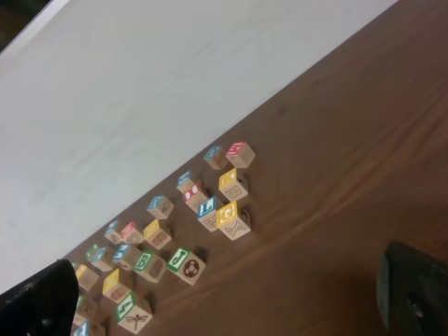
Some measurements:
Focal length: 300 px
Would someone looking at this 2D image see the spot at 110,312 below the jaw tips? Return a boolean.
True

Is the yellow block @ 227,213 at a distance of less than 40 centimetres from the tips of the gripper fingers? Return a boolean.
True

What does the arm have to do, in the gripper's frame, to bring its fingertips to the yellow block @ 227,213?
Right 0.8 centimetres, down 13.0 centimetres and forward 23.6 centimetres

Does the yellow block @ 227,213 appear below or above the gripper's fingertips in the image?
Above

